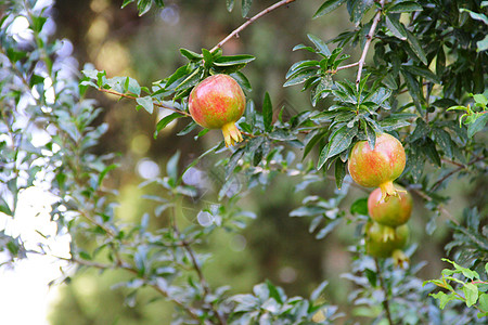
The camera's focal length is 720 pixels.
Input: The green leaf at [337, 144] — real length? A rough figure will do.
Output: 7 cm
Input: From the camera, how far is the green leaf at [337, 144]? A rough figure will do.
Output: 89 cm
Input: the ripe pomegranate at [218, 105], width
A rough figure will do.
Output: 7 cm
